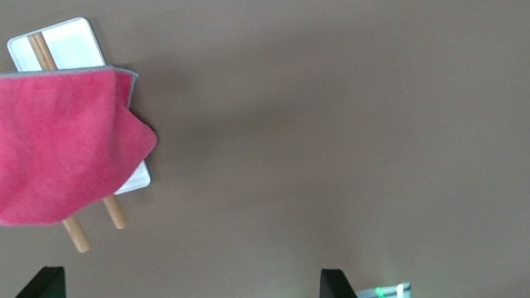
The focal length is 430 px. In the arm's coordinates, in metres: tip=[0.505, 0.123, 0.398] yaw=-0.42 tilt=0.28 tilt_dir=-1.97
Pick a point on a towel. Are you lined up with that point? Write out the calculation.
Towel: pixel (51, 147)
Where the gripper would land: (210, 46)
Gap right in the image ~ -0.164 m
Gap up in the image ~ -0.073 m
Image right, in the arm's axes = (cos(yaw), sin(yaw)) = (cos(-0.42), sin(-0.42)) = (0.913, -0.408)
Image up, in the arm's axes = (-sin(yaw), cos(yaw)) = (0.408, 0.913)
Move = gap right * image right + gap up * image up = -0.164 * (0.913, -0.408) + (-0.073) * (0.408, 0.913) = (-0.180, 0.000) m
New position = tip + move = (0.505, 0.123) + (-0.180, 0.000) = (0.325, 0.123) m
Length of the move = sqrt((-0.180)**2 + 0.000**2) = 0.180 m
Lined up (within 0.02 m)? 0.180 >= 0.02, so no
